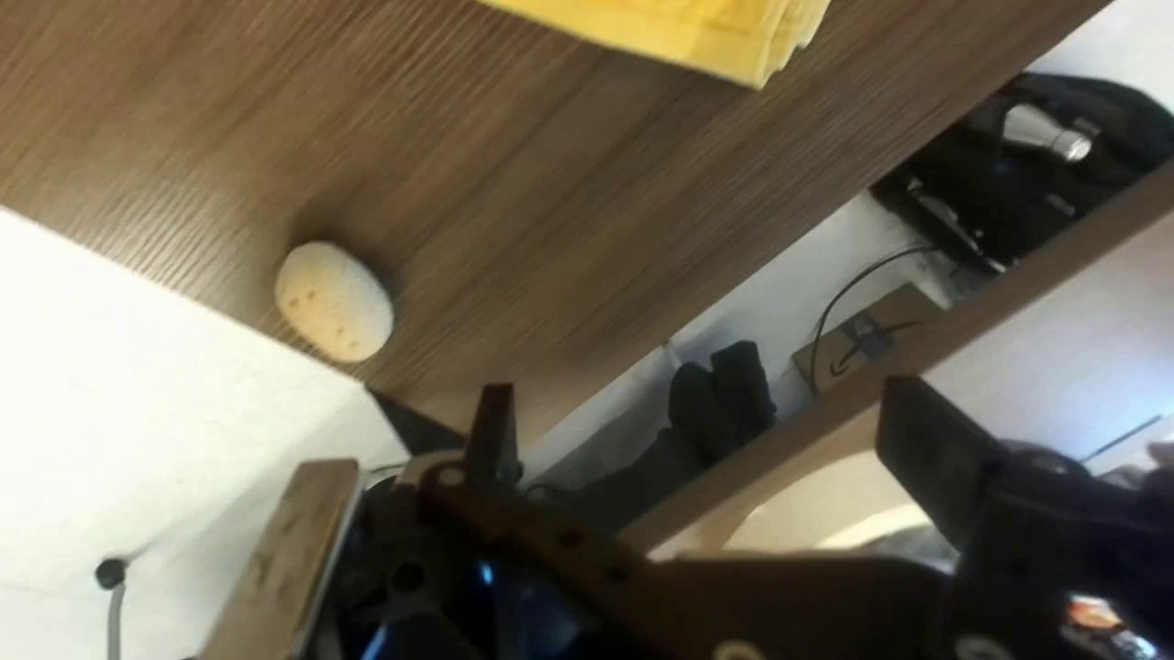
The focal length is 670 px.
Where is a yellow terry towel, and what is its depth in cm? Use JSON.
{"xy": [731, 38], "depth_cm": 24.5}
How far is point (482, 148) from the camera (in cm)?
26.9
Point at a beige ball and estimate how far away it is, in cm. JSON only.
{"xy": [332, 296], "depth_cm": 26.4}
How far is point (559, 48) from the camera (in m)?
0.250
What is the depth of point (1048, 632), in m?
0.071
